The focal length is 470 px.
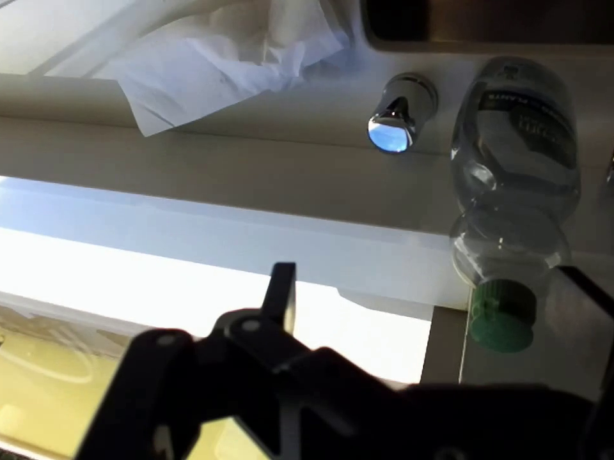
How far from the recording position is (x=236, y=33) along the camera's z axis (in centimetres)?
37.3

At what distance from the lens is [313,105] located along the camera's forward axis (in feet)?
1.430

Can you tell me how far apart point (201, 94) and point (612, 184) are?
33.1 cm

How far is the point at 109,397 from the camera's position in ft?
0.300

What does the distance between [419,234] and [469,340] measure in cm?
8.9

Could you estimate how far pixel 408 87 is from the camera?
0.373 m

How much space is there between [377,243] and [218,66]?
0.646 feet

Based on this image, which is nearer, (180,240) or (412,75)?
(412,75)

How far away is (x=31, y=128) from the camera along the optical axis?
0.571 meters

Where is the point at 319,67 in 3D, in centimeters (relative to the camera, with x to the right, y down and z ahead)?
(1.1, -13.5, 39.0)

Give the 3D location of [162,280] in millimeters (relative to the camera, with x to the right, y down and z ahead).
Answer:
(-186, 66, 616)

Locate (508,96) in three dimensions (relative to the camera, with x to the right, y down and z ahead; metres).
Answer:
(0.128, -0.085, 0.292)

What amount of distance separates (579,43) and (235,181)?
11.92 inches

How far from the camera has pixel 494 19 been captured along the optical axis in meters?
0.345

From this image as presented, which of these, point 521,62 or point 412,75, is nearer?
point 521,62

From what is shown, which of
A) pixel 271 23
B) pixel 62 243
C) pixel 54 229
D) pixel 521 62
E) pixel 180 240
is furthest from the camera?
pixel 62 243

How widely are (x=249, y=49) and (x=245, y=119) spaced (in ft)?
0.362

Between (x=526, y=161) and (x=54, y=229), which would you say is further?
(x=54, y=229)

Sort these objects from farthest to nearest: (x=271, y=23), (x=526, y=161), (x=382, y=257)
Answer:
1. (x=382, y=257)
2. (x=271, y=23)
3. (x=526, y=161)

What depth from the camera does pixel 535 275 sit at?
220mm

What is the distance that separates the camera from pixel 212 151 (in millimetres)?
485

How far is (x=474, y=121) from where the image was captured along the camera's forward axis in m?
0.292

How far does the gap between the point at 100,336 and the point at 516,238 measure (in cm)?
95.9
